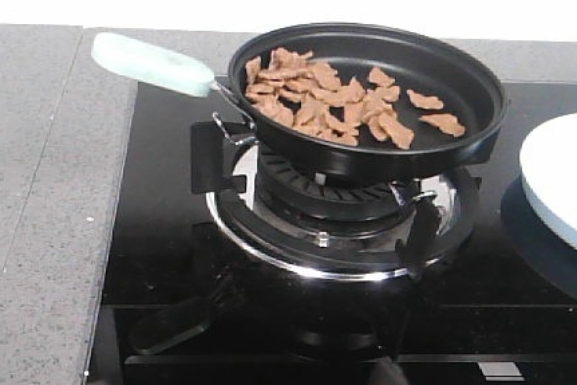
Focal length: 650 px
Which side edge of the image, left or right, would the pale green handle reach if pushed sideways along the longest route out?
a) right b) left
a
Which side edge of the frame is the pale green handle closest to: left or right?
a) right b) left
b
